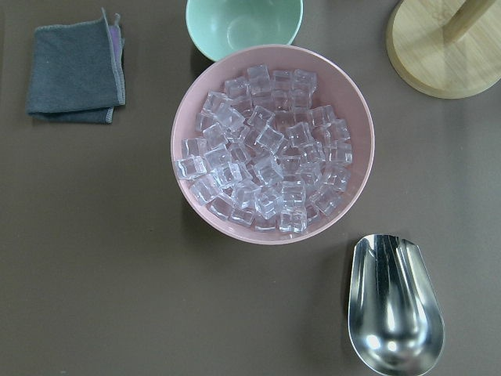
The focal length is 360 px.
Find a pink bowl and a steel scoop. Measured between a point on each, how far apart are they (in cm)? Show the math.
Pink bowl: pixel (337, 90), depth ~ 37.3 cm
Steel scoop: pixel (395, 321), depth ~ 39.0 cm
Difference in the image plane ~ 25.3 cm
Depth difference = 39.0 - 37.3 = 1.7 cm
Total distance = sqrt(difference in the image plane**2 + depth difference**2) = sqrt(25.3**2 + 1.7**2) = 25.4 cm
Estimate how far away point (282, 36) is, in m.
0.433
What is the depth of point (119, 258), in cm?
45.2
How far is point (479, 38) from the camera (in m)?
0.428
